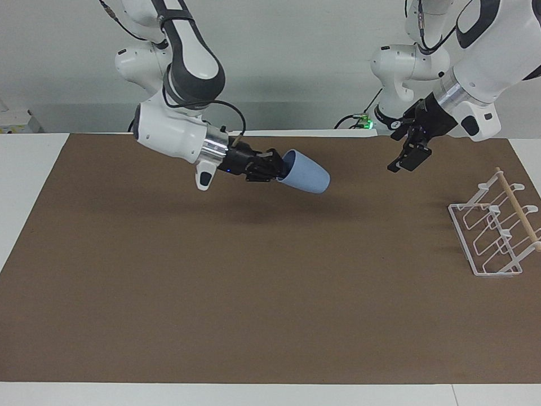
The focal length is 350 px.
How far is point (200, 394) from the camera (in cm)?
76.8
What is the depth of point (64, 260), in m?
0.946
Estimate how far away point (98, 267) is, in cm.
93.9
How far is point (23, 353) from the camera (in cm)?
81.0
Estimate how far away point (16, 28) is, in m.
1.514
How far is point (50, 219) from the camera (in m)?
1.020
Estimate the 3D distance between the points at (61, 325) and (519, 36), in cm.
106.7
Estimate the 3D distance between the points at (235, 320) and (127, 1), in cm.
74.4
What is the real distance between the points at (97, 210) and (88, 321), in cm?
33.8
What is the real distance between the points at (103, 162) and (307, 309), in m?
0.820
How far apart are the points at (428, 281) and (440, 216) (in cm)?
22.8
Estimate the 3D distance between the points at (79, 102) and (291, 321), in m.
1.683
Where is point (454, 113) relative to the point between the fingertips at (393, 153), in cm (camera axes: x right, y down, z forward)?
4.0, -4.0, -17.8
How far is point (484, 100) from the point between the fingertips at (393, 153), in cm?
22.5
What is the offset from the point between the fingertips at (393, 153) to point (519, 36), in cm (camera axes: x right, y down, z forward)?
7.2, -11.5, -28.3
